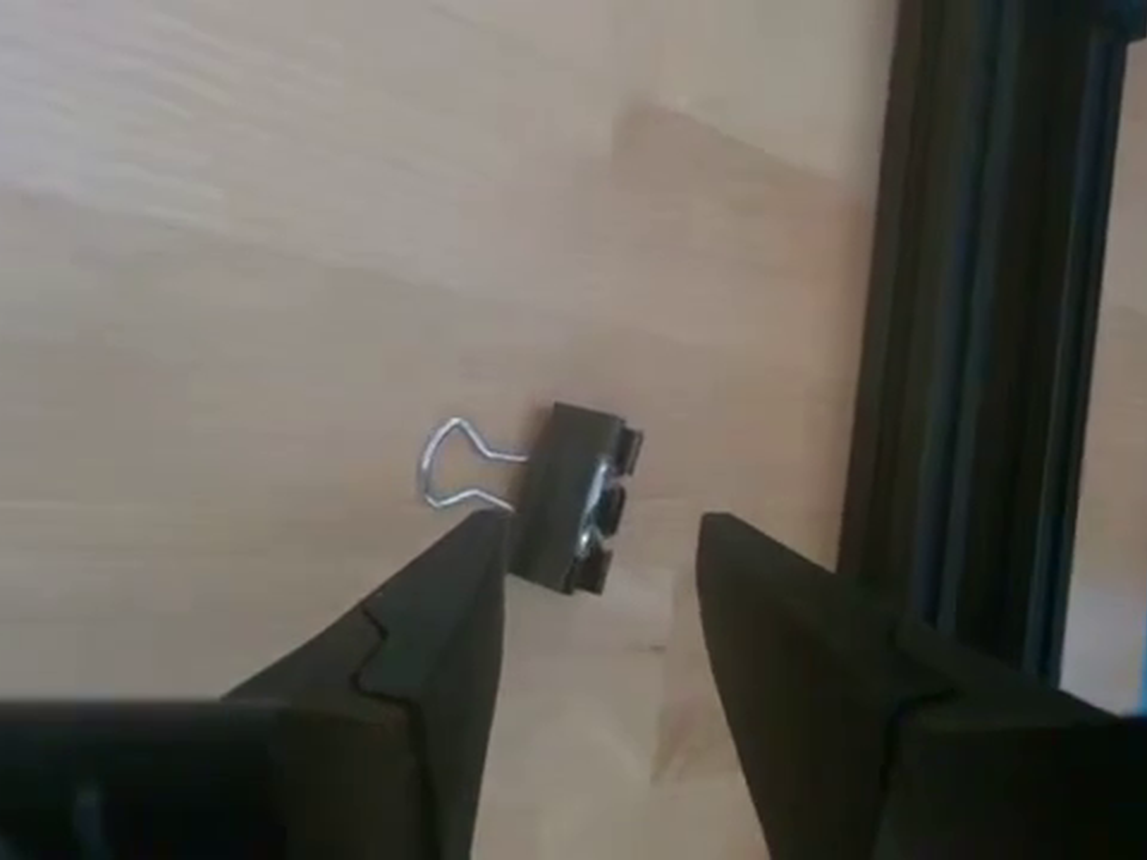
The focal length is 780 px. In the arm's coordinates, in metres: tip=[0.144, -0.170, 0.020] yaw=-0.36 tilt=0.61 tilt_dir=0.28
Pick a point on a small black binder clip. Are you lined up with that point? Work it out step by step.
Small black binder clip: pixel (581, 493)
Spot straight below the gripper: (495, 531)
Error right in the image ≈ 0.013 m
Error up in the image ≈ 0.007 m
Image right, in the arm's axes = (cos(yaw), sin(yaw)) = (cos(-0.36), sin(-0.36)) = (0.936, -0.352)
Image up, in the arm's axes = (-sin(yaw), cos(yaw)) = (0.352, 0.936)
Move = error right * image right + error up * image up = 0.013 * (0.936, -0.352) + 0.007 * (0.352, 0.936) = (0.015, 0.002) m
Target = tip + move = (0.144, -0.170) + (0.015, 0.002) = (0.159, -0.168) m
Length of the move = sqrt(0.015^2 + 0.002^2) = 0.015 m
Lined up (within 0.02 m)? 0.015 < 0.02, so yes
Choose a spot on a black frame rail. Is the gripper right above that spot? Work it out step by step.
Black frame rail: pixel (978, 338)
Spot straight below the gripper: (495, 531)
Error right in the image ≈ 0.126 m
Error up in the image ≈ 0.040 m
Image right, in the arm's axes = (cos(yaw), sin(yaw)) = (cos(-0.36), sin(-0.36)) = (0.936, -0.352)
Image up, in the arm's axes = (-sin(yaw), cos(yaw)) = (0.352, 0.936)
Move = error right * image right + error up * image up = 0.126 * (0.936, -0.352) + 0.040 * (0.352, 0.936) = (0.132, -0.007) m
Target = tip + move = (0.144, -0.170) + (0.132, -0.007) = (0.276, -0.177) m
Length of the move = sqrt(0.132^2 + (-0.007)^2) = 0.132 m
Lined up (within 0.02 m)? 0.132 >= 0.02, so no
